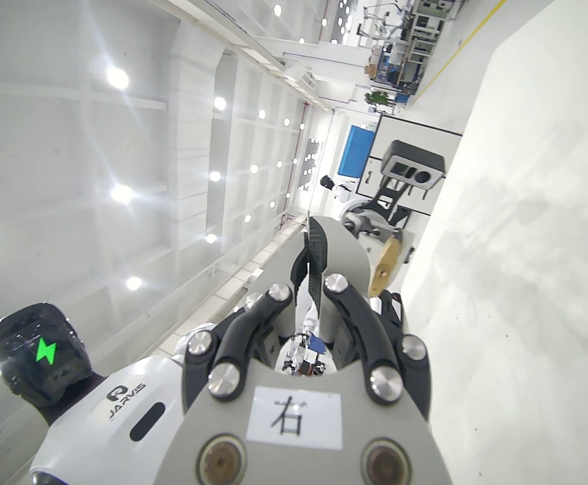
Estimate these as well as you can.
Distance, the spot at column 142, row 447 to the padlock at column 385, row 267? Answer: about 0.49 m
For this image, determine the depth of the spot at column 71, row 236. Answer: about 2.40 m
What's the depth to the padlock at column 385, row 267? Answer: about 0.26 m
